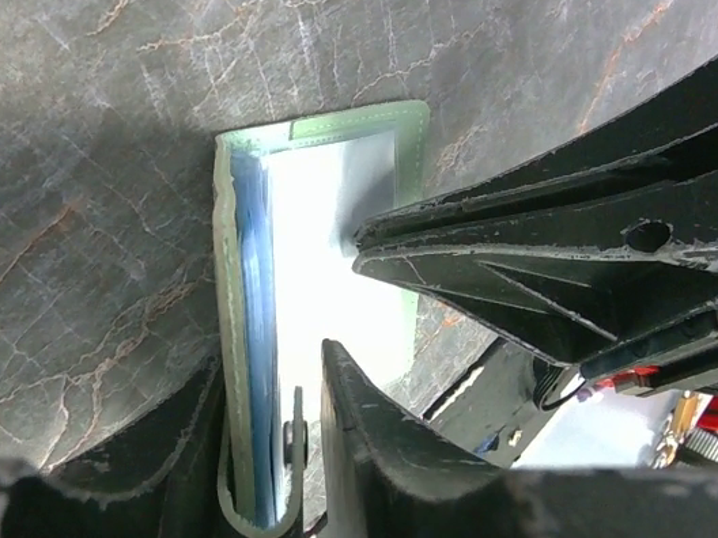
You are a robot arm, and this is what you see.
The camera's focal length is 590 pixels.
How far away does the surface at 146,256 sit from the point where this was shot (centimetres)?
approximately 14.2 cm
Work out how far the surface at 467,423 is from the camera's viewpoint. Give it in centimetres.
approximately 32.4 cm
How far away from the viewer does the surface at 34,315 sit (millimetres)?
approximately 125 mm
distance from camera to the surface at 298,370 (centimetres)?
approximately 19.8 cm
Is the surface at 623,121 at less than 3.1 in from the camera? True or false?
false
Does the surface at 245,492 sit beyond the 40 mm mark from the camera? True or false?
true
